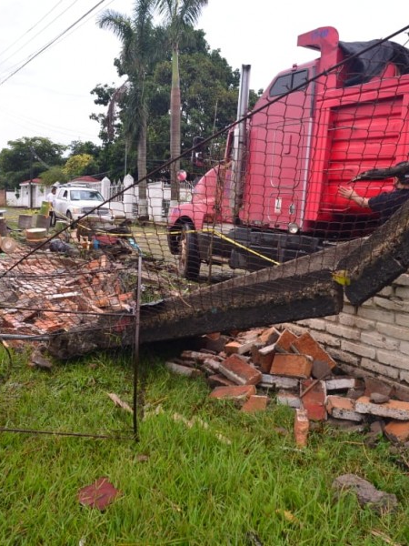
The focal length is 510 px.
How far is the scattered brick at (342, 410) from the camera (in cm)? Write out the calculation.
Opposite edges: (326, 410), (364, 416)
Actual size ≈ 23.1 cm
Size in the image = sqrt((364 - 326)^2 + (416 - 410)^2) = 38 px
Distance from the camera = focal length * actual size / size in the image = 510 * 23.1 / 38 = 310.0 cm
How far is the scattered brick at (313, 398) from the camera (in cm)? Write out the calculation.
Opposite edges: (313, 380), (313, 421)
Actual size ≈ 25.9 cm
Size in the image = 421 - 380 = 41 px
Distance from the camera = focal length * actual size / size in the image = 510 * 25.9 / 41 = 322.2 cm
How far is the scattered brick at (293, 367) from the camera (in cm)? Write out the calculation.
Opposite edges: (271, 363), (311, 368)
Actual size ≈ 28.1 cm
Size in the image = sqrt((311 - 271)^2 + (368 - 363)^2) = 40 px
Distance from the camera = focal length * actual size / size in the image = 510 * 28.1 / 40 = 358.3 cm
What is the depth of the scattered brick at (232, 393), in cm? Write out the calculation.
Opposite edges: (210, 393), (255, 392)
Actual size ≈ 30.1 cm
Size in the image = sqrt((255 - 210)^2 + (393 - 392)^2) = 45 px
Distance from the camera = focal length * actual size / size in the image = 510 * 30.1 / 45 = 341.1 cm
